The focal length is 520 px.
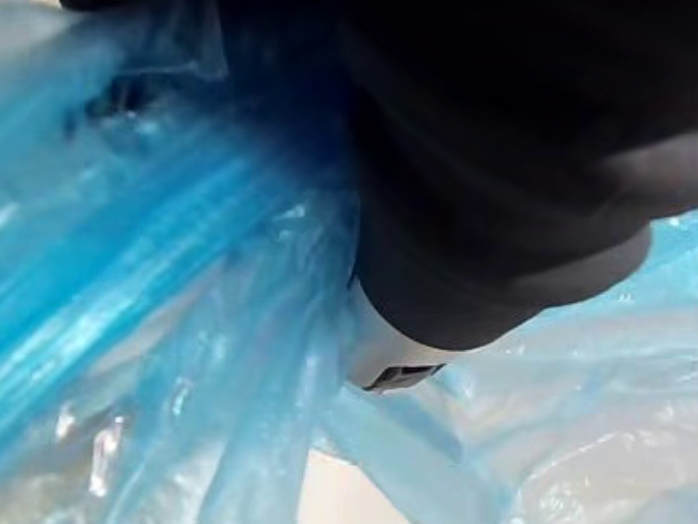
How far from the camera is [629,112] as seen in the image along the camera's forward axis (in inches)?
2.94

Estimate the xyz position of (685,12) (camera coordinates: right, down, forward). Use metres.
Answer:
(0.041, -0.030, 0.063)

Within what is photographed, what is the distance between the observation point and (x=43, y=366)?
0.447 ft

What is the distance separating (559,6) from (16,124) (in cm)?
13.6

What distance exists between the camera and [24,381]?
13.5cm

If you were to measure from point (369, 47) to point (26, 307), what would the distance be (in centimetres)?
10.7

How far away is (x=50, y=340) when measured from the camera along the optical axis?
136mm

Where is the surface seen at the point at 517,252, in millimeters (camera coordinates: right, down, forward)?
(34, -2, 103)

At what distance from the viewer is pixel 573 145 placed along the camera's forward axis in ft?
0.263

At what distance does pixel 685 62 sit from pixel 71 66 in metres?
0.134

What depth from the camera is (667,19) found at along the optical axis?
0.064 meters

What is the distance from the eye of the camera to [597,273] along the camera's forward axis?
10.7cm

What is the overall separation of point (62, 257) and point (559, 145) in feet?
0.395

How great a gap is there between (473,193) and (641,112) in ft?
0.098

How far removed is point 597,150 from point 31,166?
13.6 cm

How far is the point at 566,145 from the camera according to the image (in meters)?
0.080

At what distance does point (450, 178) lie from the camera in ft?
0.315

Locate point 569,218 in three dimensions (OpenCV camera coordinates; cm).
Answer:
(3.9, -0.8, 9.1)
